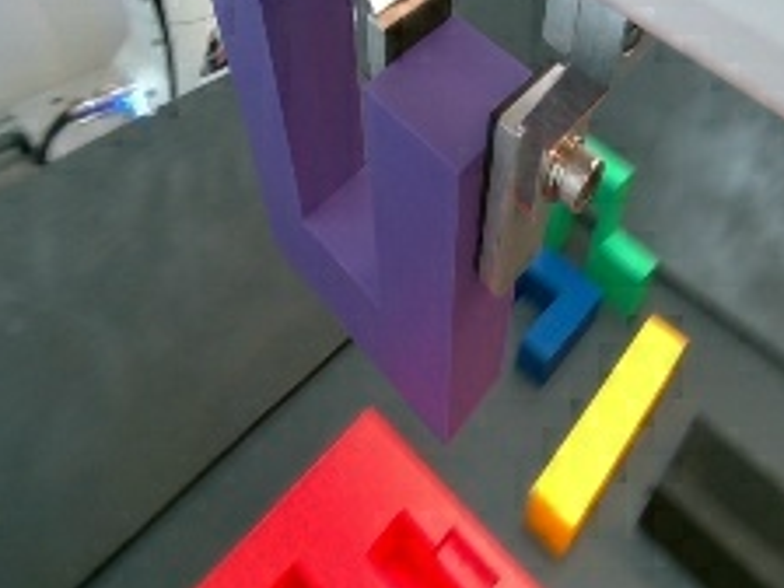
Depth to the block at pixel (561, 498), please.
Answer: 41.0 cm
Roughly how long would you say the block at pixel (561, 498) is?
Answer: 20.2 cm
